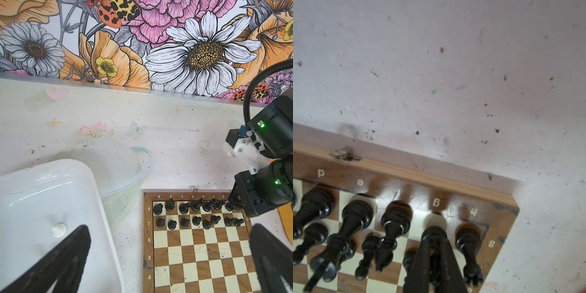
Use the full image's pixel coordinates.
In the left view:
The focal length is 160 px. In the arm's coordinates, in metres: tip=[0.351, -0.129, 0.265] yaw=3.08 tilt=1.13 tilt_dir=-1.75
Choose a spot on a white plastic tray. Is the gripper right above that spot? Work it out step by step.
White plastic tray: pixel (31, 202)
Going straight down, the gripper lands at: (132, 262)
Error right in the image ≈ -0.187 m
Error up in the image ≈ 0.080 m
Image right, in the arm's axes = (cos(yaw), sin(yaw)) = (cos(3.08), sin(3.08)) = (-0.998, 0.062)
Image up, in the arm's axes = (-sin(yaw), cos(yaw)) = (-0.062, -0.998)
Move = error right · image right + error up · image up = -0.187 · (-0.998, 0.062) + 0.080 · (-0.062, -0.998) = (0.182, -0.091) m
Target = tip + move = (0.351, -0.129) + (0.182, -0.091) = (0.533, -0.220) m
Length of the move = √(0.182² + (-0.091)²) = 0.203 m
Lined up (within 0.02 m)? 0.203 ≥ 0.02, so no
